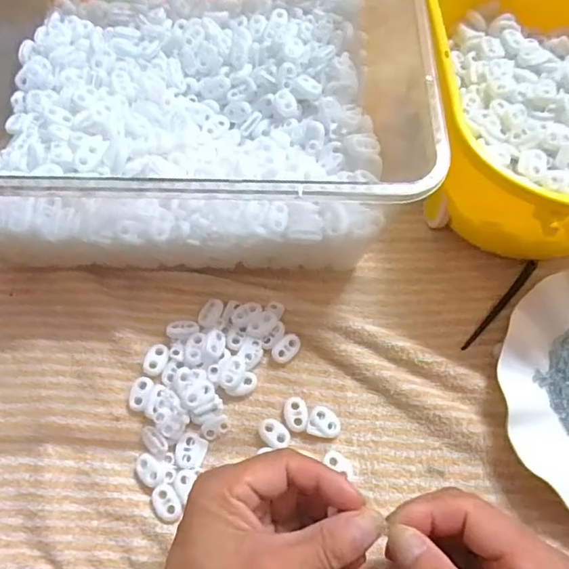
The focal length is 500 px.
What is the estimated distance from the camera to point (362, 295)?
14.70 inches

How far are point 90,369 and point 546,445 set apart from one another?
0.306 metres

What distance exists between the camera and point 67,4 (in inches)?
17.11

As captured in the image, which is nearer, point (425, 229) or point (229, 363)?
point (229, 363)

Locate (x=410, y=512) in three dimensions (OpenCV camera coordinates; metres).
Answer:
(0.063, 0.114, 0.251)

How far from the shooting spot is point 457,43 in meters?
0.407

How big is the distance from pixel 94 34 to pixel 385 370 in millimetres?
352

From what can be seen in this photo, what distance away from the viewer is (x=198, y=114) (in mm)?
391

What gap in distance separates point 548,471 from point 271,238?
0.223 metres

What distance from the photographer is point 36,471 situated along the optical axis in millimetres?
321

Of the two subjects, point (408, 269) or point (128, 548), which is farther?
point (408, 269)

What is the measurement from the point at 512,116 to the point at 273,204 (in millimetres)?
186

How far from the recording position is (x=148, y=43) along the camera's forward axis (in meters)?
0.404

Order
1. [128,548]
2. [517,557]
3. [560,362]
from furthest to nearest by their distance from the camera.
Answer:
[560,362] → [128,548] → [517,557]

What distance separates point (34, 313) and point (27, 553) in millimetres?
160

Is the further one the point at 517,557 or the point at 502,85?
the point at 502,85

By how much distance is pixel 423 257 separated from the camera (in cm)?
38.6

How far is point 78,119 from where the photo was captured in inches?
13.85

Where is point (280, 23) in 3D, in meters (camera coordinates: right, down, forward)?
(-0.003, -0.212, 0.410)

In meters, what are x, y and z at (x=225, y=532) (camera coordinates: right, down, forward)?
(-0.028, 0.117, 0.238)

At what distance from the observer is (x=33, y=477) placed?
0.319 m

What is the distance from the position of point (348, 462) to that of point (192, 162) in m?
0.229

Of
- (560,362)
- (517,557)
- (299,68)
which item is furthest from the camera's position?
(299,68)
